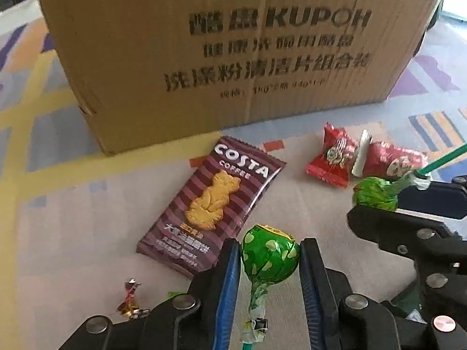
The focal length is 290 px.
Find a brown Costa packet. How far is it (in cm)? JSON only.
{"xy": [210, 211], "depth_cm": 15.7}
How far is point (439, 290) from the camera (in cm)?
7.6
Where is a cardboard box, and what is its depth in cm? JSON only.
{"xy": [194, 10], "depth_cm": 11.5}
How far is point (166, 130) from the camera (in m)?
0.178
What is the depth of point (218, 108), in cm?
17.7
